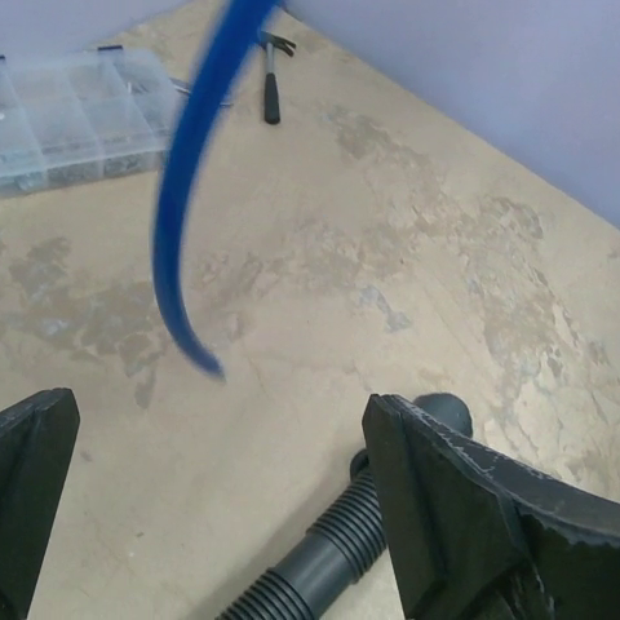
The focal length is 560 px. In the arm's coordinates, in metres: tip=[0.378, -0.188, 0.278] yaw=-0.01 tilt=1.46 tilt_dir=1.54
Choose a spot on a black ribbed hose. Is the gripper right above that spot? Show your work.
Black ribbed hose: pixel (295, 590)
Spot straight below the gripper: (147, 581)
Error right in the image ≈ 0.086 m
Error up in the image ≈ -0.008 m
Image right, in the arm's axes = (cos(yaw), sin(yaw)) = (cos(-0.01), sin(-0.01)) = (1.000, -0.010)
Image up, in the arm's axes = (-sin(yaw), cos(yaw)) = (0.010, 1.000)
Move = error right × image right + error up × image up = 0.086 × (1.000, -0.010) + (-0.008) × (0.010, 1.000) = (0.086, -0.009) m
New position = tip + move = (0.378, -0.188) + (0.086, -0.009) = (0.464, -0.197) m
Distance to move = √(0.086² + (-0.009)²) = 0.086 m
Lined up (within 0.02 m)? 0.086 ≥ 0.02, so no
